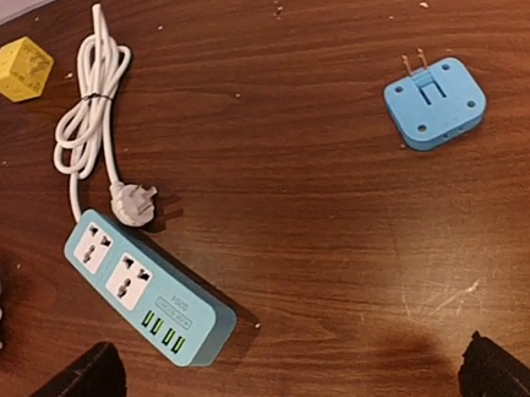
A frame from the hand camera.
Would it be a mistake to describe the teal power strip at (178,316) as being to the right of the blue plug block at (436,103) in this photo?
yes
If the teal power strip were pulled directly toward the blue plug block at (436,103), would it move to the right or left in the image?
right
